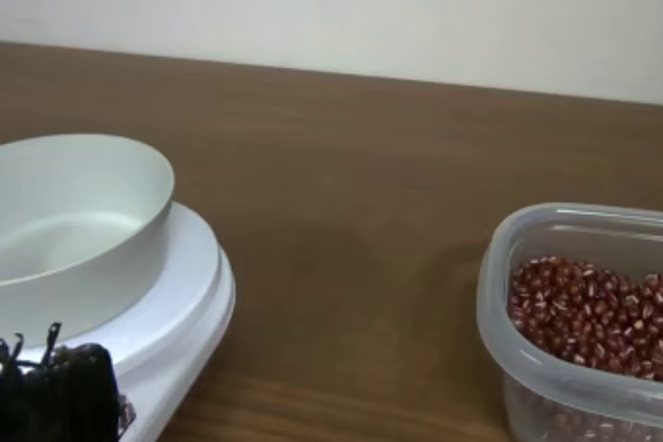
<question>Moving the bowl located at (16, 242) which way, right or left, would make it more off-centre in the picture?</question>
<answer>Left.</answer>
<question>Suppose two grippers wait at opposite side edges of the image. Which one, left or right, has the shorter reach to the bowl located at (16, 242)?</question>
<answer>Left.</answer>
